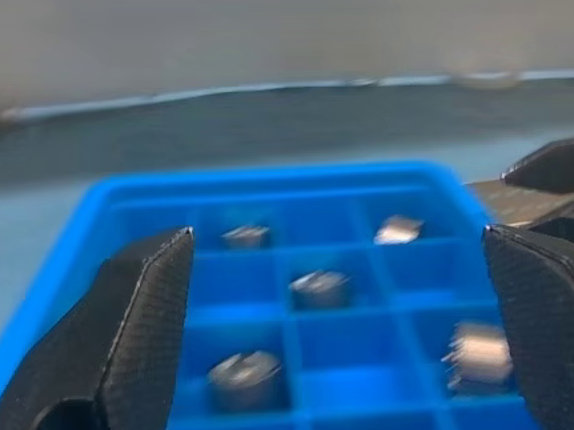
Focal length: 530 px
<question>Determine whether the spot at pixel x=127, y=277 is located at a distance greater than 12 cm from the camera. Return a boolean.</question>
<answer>False</answer>
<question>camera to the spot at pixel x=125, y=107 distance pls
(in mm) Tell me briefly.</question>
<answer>The spot at pixel x=125, y=107 sits 624 mm from the camera.</answer>
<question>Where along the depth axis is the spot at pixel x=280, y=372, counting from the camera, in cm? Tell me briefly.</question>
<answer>The depth of the spot at pixel x=280, y=372 is 22.5 cm.</answer>
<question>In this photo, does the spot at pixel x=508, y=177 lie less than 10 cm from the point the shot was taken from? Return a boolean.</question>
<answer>False</answer>
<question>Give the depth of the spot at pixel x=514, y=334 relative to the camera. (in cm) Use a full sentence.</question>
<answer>From where the picture was taken, the spot at pixel x=514, y=334 is about 9.3 cm away.</answer>
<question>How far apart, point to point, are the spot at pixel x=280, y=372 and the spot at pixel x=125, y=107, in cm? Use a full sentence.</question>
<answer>The spot at pixel x=125, y=107 lies at a distance from the spot at pixel x=280, y=372 of about 48.5 cm.</answer>
